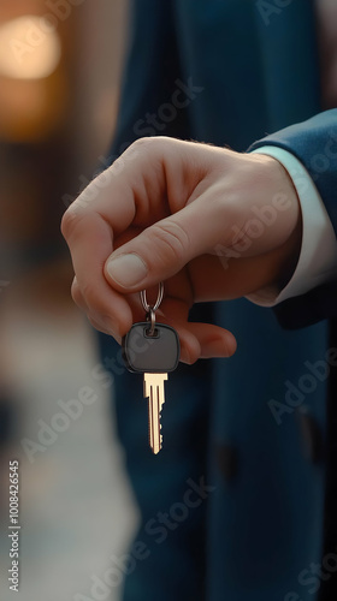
please estimate depth for the brass key blade
[a] 49.5cm
[b] 79.0cm
-> a
From this photo, how wide is the key?
[a] 2.5cm
[b] 4.7cm
-> a
Decide: the key or the brass key blade, larger in actual size.
[a] the brass key blade
[b] the key
-> b
what is distance of the key ring located at x=153, y=308 to the camera
[a] 46.8cm
[b] 165.9cm
[c] 88.1cm
[d] 24.9cm
-> a
How far away does the key sit from the point where this was shot?
[a] 9.6cm
[b] 4.4cm
[c] 20.9cm
[d] 45.8cm
-> d
I'd like the real length of the key ring located at x=153, y=308, please.
[a] 1.6cm
[b] 2.9cm
-> b
